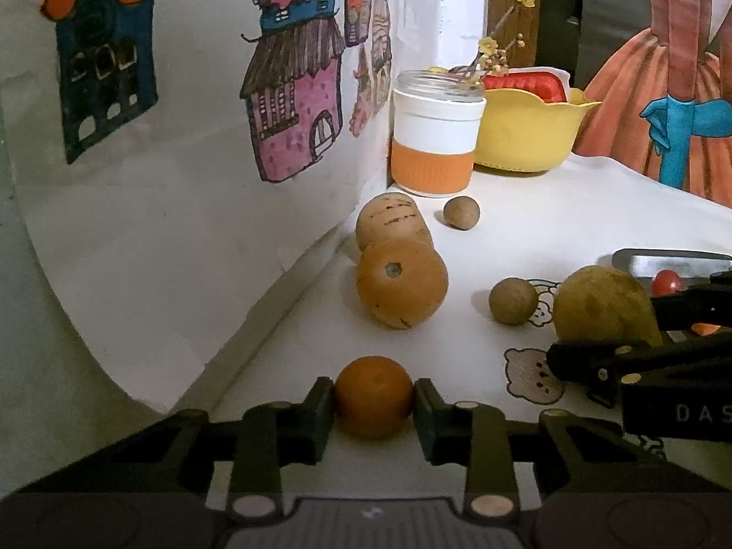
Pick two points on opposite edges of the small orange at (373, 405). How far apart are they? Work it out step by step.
Physical size ≈ 3.1 cm
Endpoints: (373, 356), (373, 438)
Apparent size = 438 - 356 = 82 px
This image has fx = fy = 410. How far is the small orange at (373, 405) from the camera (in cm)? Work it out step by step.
Depth = focal length · physical size / apparent size = 410 · 3.1 / 82 = 15.5 cm
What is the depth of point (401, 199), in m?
0.24
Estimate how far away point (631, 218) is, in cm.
36.4
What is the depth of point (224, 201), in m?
0.14
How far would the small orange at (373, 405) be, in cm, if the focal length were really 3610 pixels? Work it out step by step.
Depth = focal length · physical size / apparent size = 3610 · 3.1 / 82 = 136.5 cm
